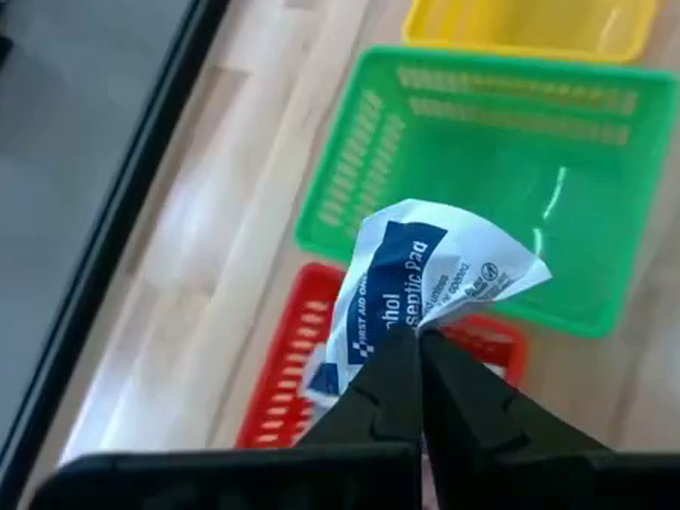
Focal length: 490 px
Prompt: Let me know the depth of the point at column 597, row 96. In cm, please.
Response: 21.1

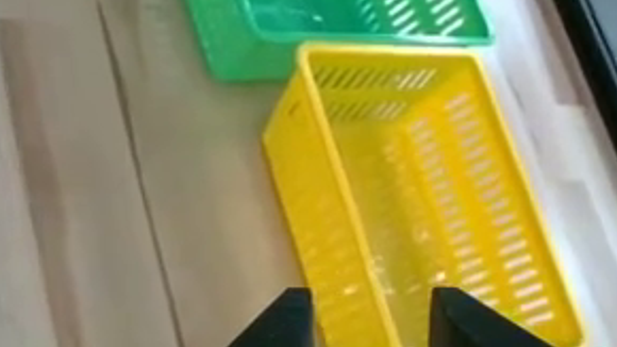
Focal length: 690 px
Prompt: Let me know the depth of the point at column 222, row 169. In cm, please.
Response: 30.4

